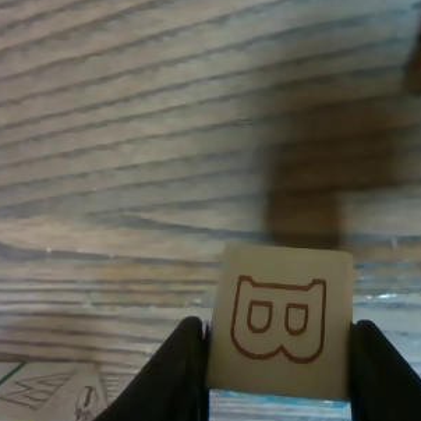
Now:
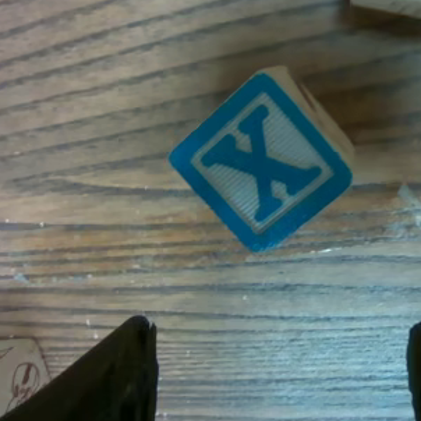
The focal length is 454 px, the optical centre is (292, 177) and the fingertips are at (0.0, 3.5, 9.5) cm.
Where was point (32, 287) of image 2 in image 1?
[98, 314]
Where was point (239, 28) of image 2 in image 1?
[311, 86]
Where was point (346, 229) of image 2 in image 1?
[403, 277]
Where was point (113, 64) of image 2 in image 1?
[191, 113]
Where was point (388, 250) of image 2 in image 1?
out of view
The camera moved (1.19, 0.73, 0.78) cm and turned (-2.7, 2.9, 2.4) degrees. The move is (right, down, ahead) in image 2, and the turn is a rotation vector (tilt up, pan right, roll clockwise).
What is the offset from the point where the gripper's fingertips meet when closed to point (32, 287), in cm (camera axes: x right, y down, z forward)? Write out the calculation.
Same point in image 1: (98, 314)
Lens distortion: small
Without the rotation = (98, 314) rotated by (2.7, -2.9, -2.4) degrees = (79, 302)
Parallax in x = 79 - 32 = 47 px
Pixels from centre = 79 - 292 = -213 px
Depth = (focal length * move right - pixels from centre * move ahead) / parallax = (454 * 1.19 - (-213) * 0.78) / 47 = (540.26 - (-166.14)) / 47 = 706.4 / 47 = 15.0 cm
Right of the camera = (x - centre x) * depth / focal length = (32 - 292) * 15.0 / 454 = -8.6 cm
Down from the camera = (y - centre y) * depth / focal length = (287 - 177) * 15.0 / 454 = 3.6 cm
From the fingertips = (right, down, depth) - fingertips = (-8.6, 3.6, 15.0) - (0.0, 3.5, 9.5) = (-8.6, 0.1, 5.5) cm
Would closing now pinch that exact spot? no
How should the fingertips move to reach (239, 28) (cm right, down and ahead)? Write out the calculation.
Same point in image 1: (311, 86)
Lens distortion: small
Without the rotation = (311, 86) rotated by (2.7, -2.9, -2.4) degrees = (284, 63)
Parallax in x = 284 - 239 = 45 px
Pixels from centre = 284 - 292 = -8 px
Depth = (focal length * move right - pixels from centre * move ahead) / parallax = (454 * 1.19 - (-8) * 0.78) / 45 = (540.26 - (-6.24)) / 45 = 546.5 / 45 = 12.1 cm
Right of the camera = (x - centre x) * depth / focal length = (239 - 292) * 12.1 / 454 = -1.4 cm
Down from the camera = (y - centre y) * depth / focal length = (28 - 177) * 12.1 / 454 = -4.0 cm
From the fingertips = (right, down, depth) - fingertips = (-1.4, -4.0, 12.1) - (0.0, 3.5, 9.5) = (-1.4, -7.5, 2.6) cm
Would closing now pinch that exact spot? no
